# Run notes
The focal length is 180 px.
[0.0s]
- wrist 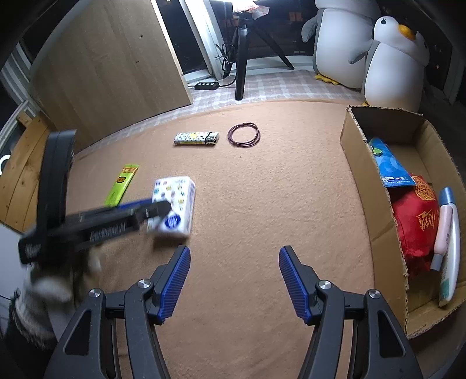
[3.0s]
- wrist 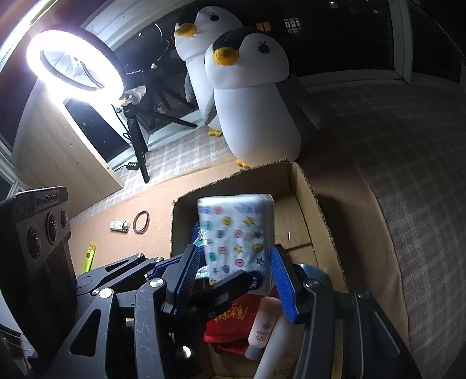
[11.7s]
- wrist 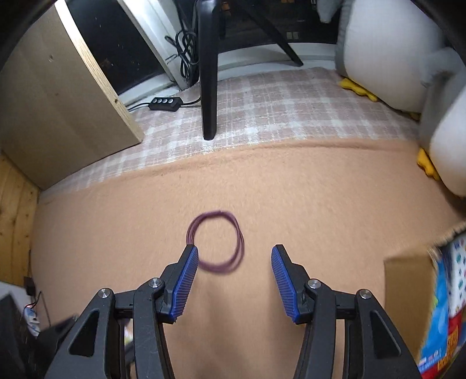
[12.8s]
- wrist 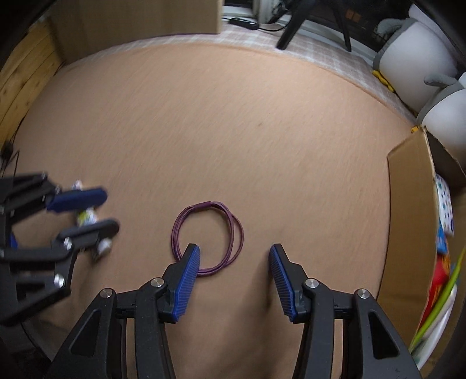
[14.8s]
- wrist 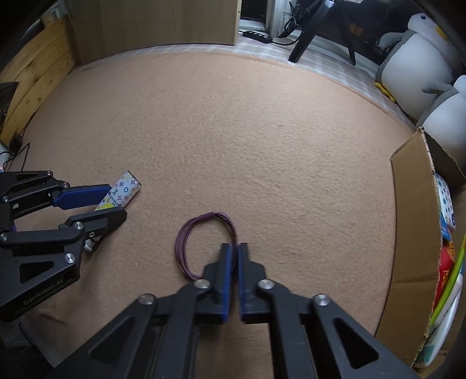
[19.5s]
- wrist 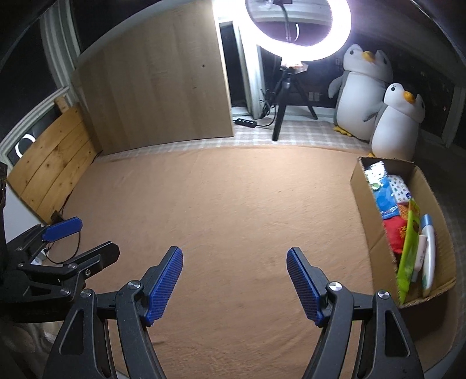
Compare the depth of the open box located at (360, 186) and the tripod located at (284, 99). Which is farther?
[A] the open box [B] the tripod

[B]

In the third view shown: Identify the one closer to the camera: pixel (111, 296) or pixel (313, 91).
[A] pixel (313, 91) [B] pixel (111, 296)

[B]

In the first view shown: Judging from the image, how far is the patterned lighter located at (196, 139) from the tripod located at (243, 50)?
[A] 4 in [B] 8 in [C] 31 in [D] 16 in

[B]

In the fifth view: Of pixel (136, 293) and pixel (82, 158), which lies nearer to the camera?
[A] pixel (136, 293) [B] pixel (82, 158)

[A]

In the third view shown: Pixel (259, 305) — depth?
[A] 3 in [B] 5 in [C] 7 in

[B]

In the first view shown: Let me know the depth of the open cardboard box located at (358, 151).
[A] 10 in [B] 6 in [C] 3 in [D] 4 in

[B]

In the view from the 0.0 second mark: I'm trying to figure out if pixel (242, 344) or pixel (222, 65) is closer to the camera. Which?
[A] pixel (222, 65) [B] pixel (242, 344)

[B]

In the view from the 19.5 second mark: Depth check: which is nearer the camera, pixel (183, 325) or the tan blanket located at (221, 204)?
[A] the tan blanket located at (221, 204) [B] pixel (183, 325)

[B]

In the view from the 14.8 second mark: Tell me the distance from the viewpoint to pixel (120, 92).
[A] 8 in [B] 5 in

[A]

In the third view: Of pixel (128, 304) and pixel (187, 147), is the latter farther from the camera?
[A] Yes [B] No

[A]

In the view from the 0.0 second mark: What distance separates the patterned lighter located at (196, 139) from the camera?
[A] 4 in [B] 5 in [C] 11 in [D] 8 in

[C]

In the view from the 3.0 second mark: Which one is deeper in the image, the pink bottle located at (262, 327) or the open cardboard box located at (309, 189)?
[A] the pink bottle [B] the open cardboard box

[B]

